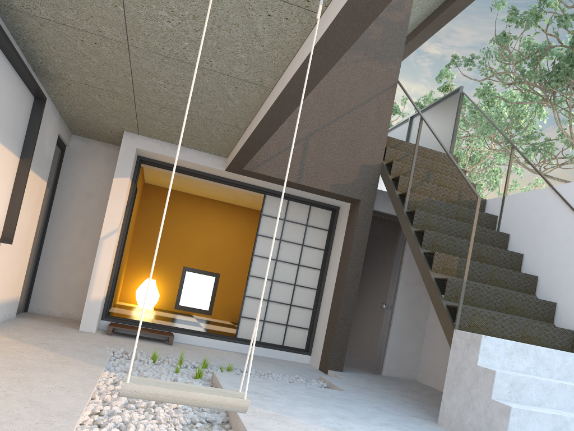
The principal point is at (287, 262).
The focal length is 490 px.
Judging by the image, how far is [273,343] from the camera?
6242 millimetres

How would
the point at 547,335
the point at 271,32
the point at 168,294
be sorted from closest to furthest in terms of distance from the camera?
the point at 271,32
the point at 547,335
the point at 168,294

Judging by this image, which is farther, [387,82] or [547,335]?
[387,82]

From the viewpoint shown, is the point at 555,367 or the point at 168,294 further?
the point at 168,294

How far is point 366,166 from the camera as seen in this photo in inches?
227

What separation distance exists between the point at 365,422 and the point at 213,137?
307 centimetres

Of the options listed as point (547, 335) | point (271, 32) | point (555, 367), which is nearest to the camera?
point (271, 32)

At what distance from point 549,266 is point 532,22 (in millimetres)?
3581

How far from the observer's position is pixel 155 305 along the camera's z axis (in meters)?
8.48

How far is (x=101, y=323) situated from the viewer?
562cm

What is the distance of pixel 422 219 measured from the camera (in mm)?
4864

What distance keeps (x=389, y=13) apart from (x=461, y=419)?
469 centimetres

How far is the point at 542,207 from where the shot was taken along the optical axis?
15.6 feet

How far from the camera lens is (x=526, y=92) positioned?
23.5 ft

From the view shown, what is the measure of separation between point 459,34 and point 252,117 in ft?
57.8

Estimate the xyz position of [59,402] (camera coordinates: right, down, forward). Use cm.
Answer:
(-121, 74, 262)

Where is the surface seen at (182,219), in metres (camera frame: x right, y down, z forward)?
(-1.82, -0.74, 8.61)

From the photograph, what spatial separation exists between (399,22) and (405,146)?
4.75ft

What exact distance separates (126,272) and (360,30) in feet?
22.7

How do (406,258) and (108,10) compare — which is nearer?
(108,10)

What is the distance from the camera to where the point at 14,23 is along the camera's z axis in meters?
3.25

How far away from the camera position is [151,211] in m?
8.48

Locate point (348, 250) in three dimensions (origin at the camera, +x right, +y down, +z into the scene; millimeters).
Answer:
(717, -137, 5782)
